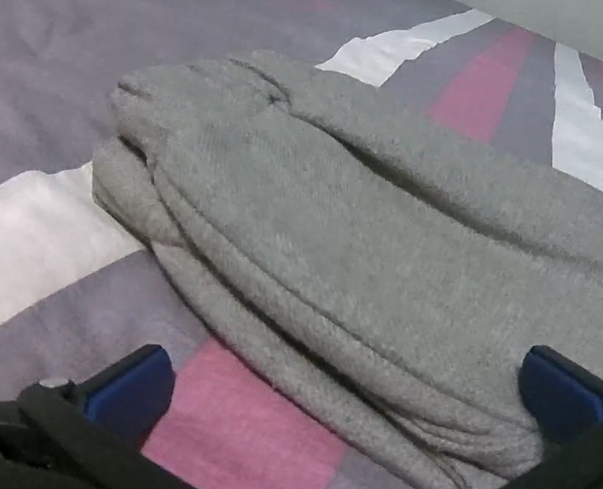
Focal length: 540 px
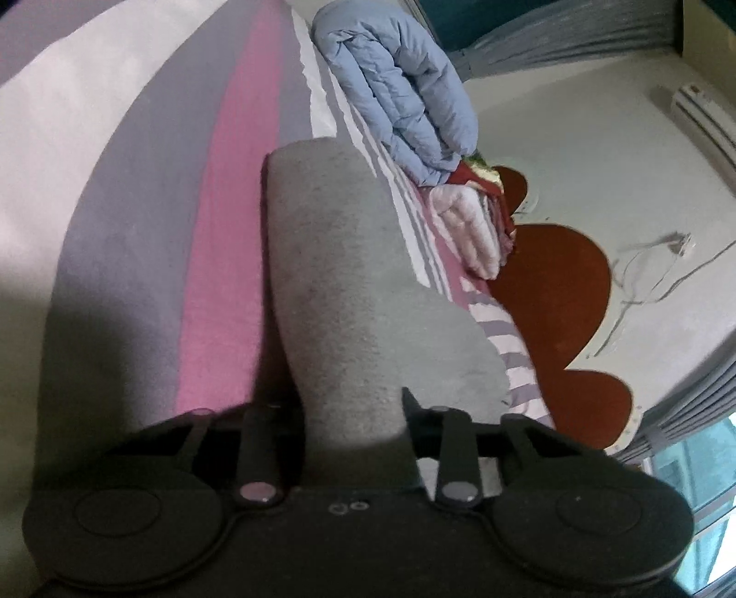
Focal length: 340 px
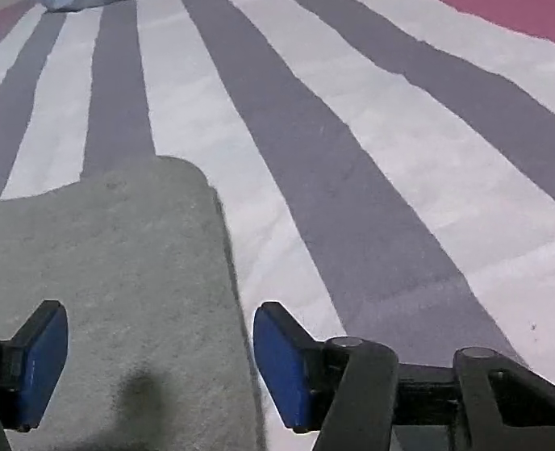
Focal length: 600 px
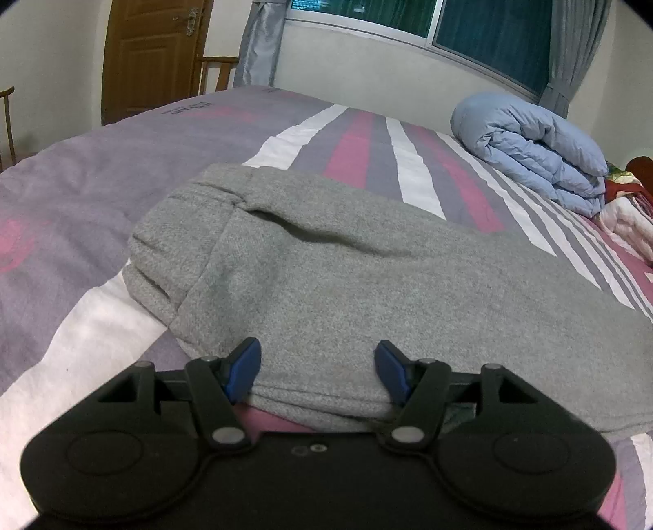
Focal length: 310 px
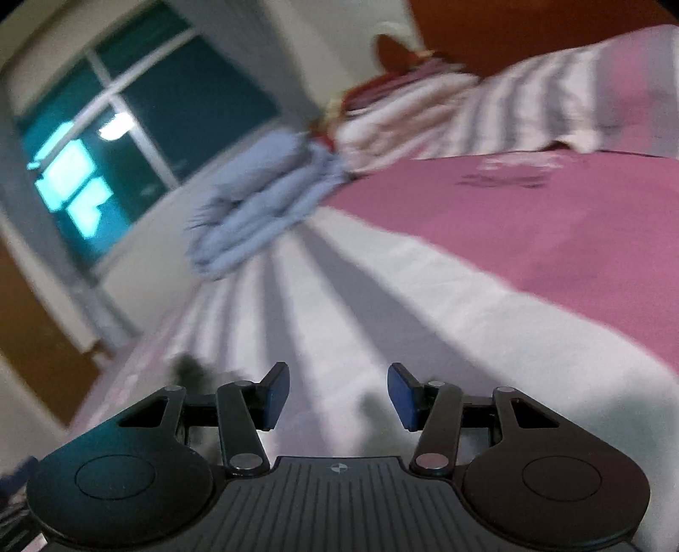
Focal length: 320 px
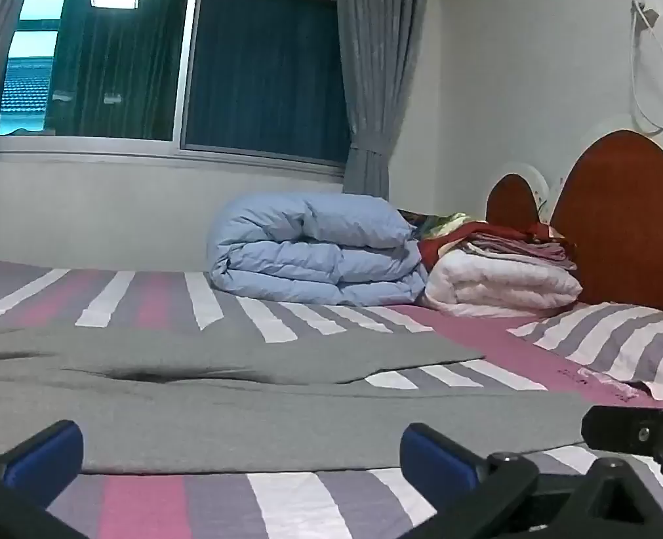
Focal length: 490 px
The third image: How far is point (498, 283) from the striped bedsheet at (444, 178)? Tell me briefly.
I'd say 71 millimeters.

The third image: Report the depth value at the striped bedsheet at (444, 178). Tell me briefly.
Approximately 257 millimeters.

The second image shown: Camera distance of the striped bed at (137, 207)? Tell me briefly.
89 millimeters.

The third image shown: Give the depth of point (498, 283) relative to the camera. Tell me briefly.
199 millimeters or so.

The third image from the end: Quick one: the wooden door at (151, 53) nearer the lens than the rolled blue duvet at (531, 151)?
No

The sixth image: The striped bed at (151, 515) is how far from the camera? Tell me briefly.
About 260 millimeters from the camera.

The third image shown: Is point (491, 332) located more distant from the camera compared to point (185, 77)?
No

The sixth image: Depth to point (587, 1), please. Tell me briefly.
Point (587, 1) sits about 1333 millimeters away.

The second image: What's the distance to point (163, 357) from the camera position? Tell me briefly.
84 millimeters, roughly.

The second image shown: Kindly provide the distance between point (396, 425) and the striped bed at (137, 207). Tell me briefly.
~107 millimeters

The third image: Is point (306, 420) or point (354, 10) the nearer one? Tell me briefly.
That's point (306, 420).

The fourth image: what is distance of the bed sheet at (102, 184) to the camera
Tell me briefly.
The camera is 241 millimeters from the bed sheet at (102, 184).

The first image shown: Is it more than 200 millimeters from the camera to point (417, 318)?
No

